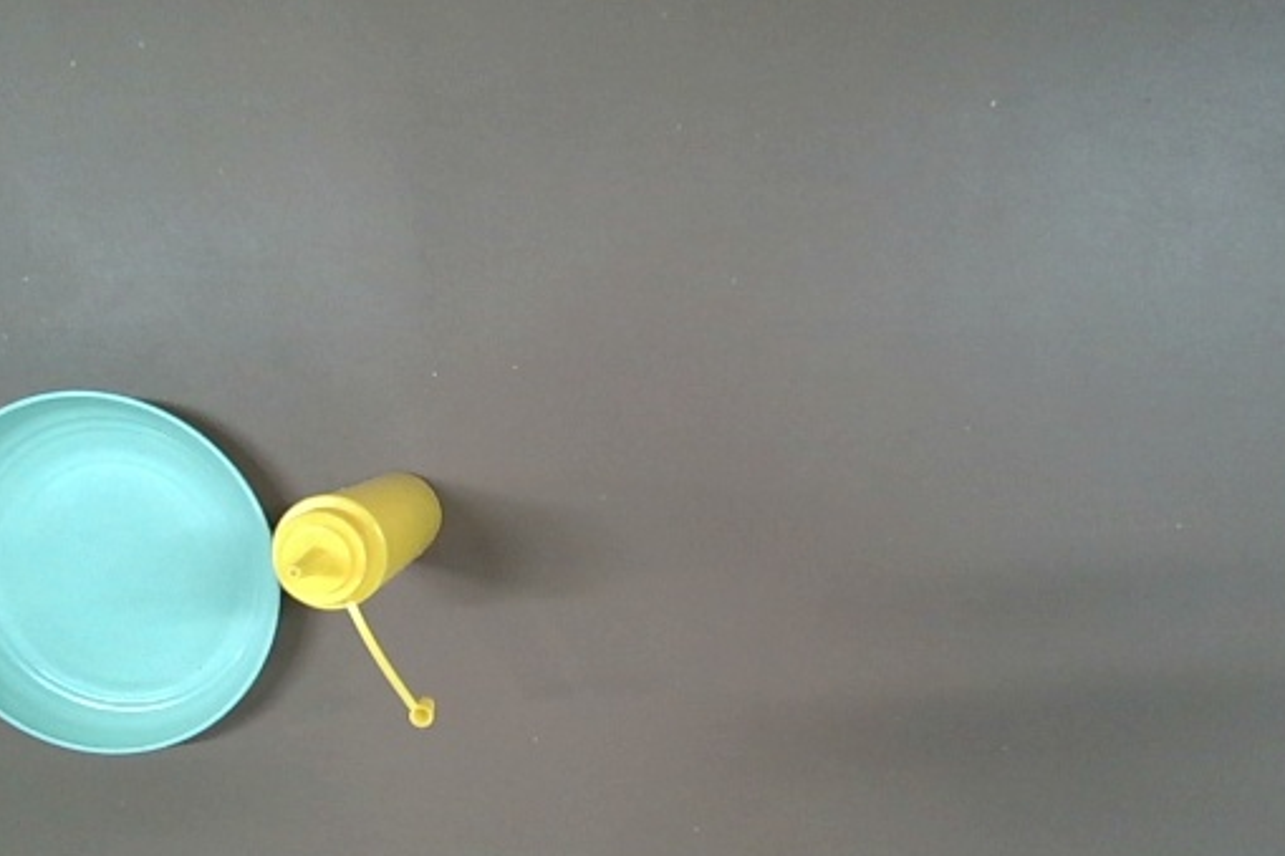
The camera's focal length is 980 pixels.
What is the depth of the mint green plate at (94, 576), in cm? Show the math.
Physical size ≈ 19.7 cm
Edge pixels: (95, 392), (95, 751)
Size in the image = 751 − 392 = 359 px
Distance from the camera = focal length × physical size / size in the image = 980 × 19.7 / 359 = 53.8 cm
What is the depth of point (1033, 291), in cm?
50.5
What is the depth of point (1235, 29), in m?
0.48
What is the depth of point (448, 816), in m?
0.57
